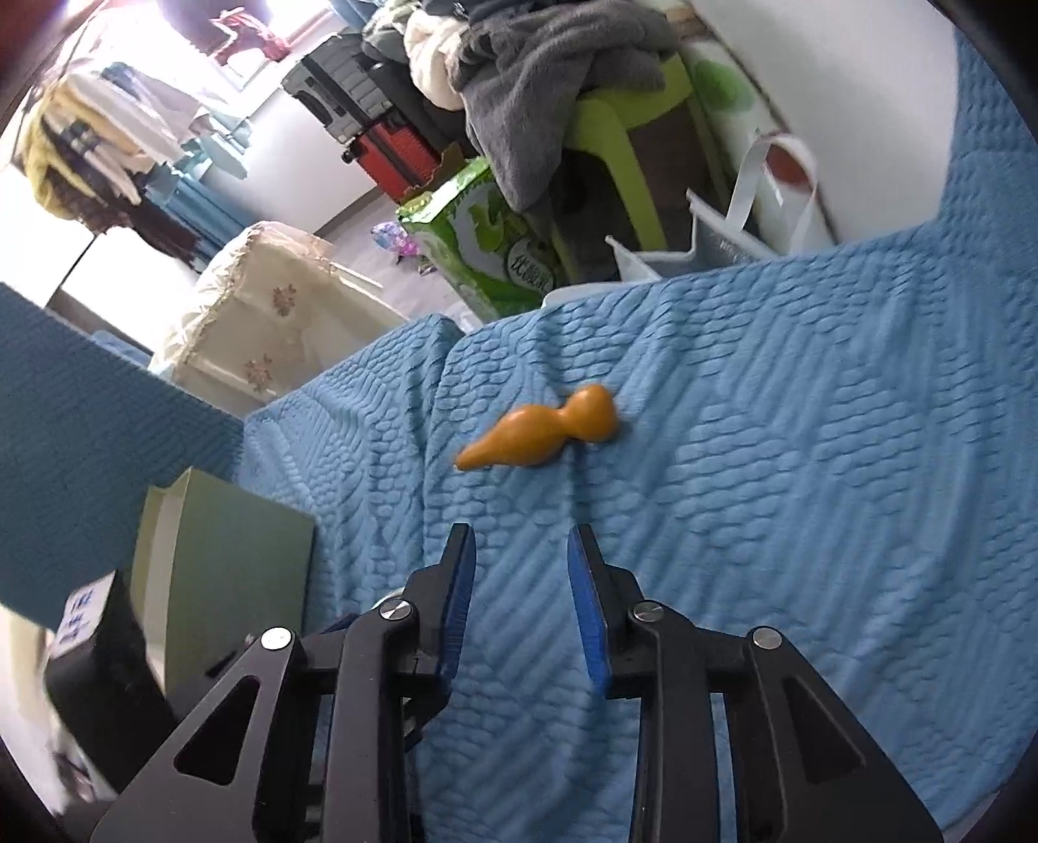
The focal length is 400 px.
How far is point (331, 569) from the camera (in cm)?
25.0
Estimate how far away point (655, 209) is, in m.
0.447
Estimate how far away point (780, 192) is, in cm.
35.7
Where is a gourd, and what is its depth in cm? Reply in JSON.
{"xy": [538, 429], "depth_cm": 18.9}
